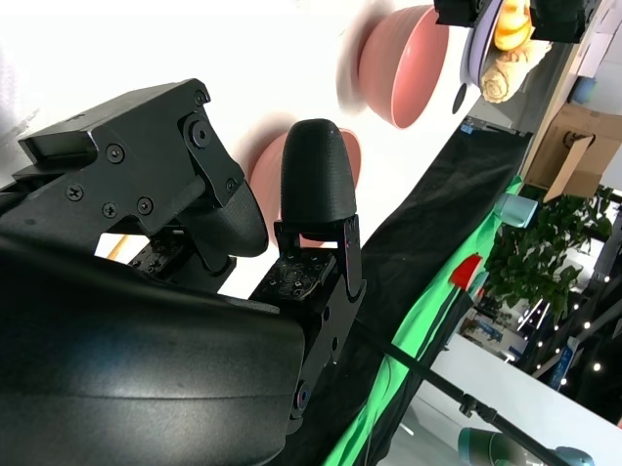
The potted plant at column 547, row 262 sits 3.21 m from the camera.
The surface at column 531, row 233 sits 3.24 m from the camera.
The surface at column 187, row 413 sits 0.07 m from the camera.
